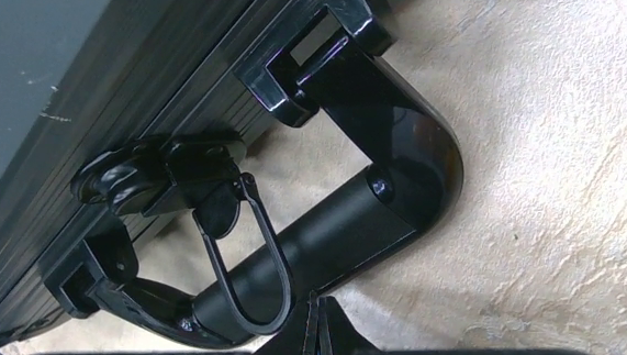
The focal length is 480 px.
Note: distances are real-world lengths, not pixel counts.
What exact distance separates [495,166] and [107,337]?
218 mm

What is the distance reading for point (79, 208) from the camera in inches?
5.43

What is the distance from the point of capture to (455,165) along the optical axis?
0.123m

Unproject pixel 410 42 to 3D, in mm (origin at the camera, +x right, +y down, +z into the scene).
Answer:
(29, -41, 143)

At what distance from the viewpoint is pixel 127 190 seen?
12.3cm

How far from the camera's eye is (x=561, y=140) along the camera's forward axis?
124 millimetres

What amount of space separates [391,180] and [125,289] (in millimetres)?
104

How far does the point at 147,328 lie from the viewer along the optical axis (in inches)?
7.08

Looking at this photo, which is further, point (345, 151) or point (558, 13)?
point (345, 151)

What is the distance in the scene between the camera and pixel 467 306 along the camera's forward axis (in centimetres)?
14.2

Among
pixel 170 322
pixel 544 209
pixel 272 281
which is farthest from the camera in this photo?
pixel 170 322

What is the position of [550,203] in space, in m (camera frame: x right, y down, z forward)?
(0.064, 0.007, 0.126)

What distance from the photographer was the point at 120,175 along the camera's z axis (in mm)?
122

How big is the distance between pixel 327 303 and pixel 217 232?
4.6cm

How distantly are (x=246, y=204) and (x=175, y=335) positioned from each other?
5.5cm

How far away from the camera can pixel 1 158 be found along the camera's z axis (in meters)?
0.100

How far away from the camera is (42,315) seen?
0.216m

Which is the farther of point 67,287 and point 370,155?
point 67,287

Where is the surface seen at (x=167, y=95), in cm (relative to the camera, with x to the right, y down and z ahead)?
(-3.4, -1.9, 11.1)

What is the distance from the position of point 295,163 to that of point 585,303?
0.100 m

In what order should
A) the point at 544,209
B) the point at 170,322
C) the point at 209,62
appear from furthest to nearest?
the point at 170,322, the point at 544,209, the point at 209,62

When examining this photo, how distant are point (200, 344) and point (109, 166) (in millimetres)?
88
